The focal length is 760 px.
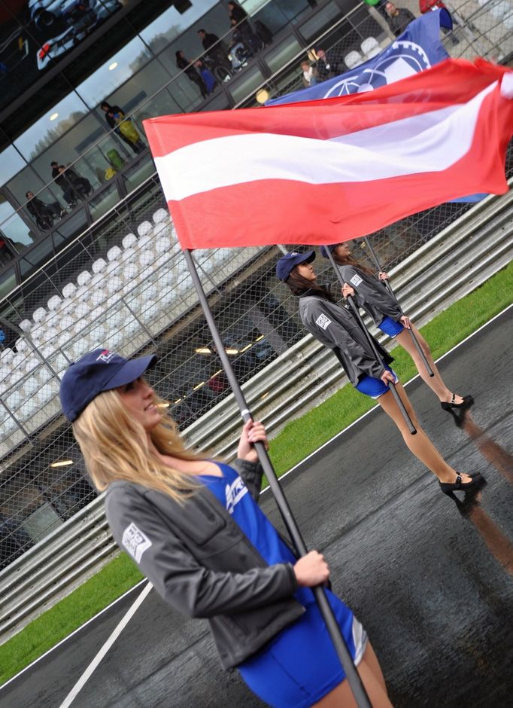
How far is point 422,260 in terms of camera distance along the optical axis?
1300cm

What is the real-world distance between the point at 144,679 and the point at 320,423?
16.6 feet

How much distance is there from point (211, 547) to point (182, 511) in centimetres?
15

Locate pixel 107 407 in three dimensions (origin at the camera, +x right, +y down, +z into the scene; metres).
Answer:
(-0.52, 0.18, 2.62)

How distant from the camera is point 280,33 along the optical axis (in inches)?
770

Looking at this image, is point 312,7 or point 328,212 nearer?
point 328,212

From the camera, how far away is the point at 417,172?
4578mm

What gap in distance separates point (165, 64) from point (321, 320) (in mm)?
18030

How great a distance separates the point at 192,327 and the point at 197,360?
2.64 feet

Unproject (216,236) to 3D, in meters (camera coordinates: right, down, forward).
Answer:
(-0.23, -0.66, 4.25)

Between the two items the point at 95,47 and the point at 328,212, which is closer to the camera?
the point at 328,212

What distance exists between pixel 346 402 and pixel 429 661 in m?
6.48

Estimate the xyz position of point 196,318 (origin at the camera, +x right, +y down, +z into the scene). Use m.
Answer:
(-1.06, -0.62, 13.42)

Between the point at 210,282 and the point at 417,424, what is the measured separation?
7.60 metres

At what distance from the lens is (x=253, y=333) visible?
12789 mm

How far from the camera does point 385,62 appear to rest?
6.06 meters

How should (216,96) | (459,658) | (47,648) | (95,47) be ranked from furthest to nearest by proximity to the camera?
(95,47) > (216,96) > (47,648) > (459,658)

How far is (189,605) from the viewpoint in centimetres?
230

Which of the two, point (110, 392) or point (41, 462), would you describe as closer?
point (110, 392)

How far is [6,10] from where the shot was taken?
21.6 meters

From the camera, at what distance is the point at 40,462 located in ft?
41.9

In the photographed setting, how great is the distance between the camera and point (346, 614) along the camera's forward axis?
263cm

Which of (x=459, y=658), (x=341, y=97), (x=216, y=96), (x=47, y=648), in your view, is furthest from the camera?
(x=216, y=96)
